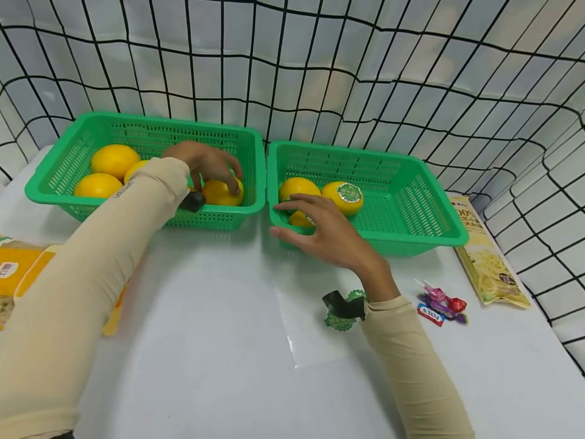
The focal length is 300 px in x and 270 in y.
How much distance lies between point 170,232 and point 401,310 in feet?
1.274

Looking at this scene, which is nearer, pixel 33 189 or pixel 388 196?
pixel 33 189

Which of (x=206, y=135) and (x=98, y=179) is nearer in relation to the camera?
(x=98, y=179)

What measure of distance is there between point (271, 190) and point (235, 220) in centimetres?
8.7

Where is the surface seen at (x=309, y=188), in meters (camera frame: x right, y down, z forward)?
(0.033, -0.068, 0.588)

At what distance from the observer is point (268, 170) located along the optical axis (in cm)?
53.6

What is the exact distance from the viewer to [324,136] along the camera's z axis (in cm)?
64.9

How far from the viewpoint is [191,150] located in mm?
388

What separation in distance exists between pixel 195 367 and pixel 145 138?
1.587 feet

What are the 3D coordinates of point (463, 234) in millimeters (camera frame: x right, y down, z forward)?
(293, 28, 528)

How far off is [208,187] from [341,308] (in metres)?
0.316

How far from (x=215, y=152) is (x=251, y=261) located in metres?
0.217

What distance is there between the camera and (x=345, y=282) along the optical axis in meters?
0.527

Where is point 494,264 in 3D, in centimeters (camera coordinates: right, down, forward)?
(39.0, 9.6, 60.0)

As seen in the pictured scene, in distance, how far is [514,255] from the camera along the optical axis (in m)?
0.642

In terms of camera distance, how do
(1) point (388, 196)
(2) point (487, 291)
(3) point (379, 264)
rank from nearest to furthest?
(3) point (379, 264) < (2) point (487, 291) < (1) point (388, 196)

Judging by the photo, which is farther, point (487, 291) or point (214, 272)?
point (487, 291)

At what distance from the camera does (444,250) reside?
641mm

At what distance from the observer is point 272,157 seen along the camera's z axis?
562 millimetres

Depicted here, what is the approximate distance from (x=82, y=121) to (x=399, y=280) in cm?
66.9

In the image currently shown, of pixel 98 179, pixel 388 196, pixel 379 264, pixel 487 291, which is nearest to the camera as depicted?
pixel 379 264

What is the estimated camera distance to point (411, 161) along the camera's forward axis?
0.657 metres

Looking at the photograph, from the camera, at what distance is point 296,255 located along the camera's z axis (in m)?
0.549
